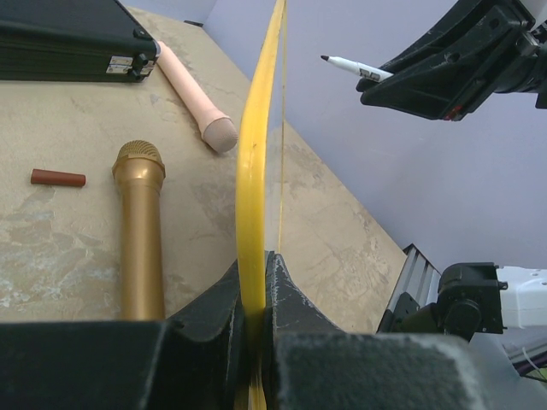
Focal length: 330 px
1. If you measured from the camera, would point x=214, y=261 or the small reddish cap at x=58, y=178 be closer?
The small reddish cap at x=58, y=178.
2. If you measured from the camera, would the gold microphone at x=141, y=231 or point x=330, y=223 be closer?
The gold microphone at x=141, y=231.
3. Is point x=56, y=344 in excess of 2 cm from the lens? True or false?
True.
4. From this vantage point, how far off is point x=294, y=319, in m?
0.077 m.
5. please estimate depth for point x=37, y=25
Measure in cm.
32.1 cm.
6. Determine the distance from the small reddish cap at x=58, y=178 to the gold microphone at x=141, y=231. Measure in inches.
3.6 in.
